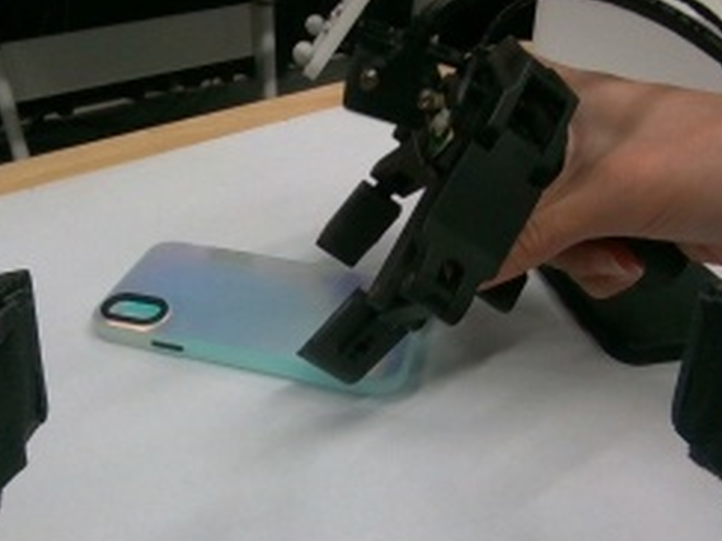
depth order point (534,246) vs the case @ (235,308) - farther ... the case @ (235,308)
depth order point (658,57) vs point (551,391) - farther ... point (658,57)
depth order point (131,96) vs point (96,341) - farther ... point (131,96)
viewer distance to point (90,415) ... 0.246 meters
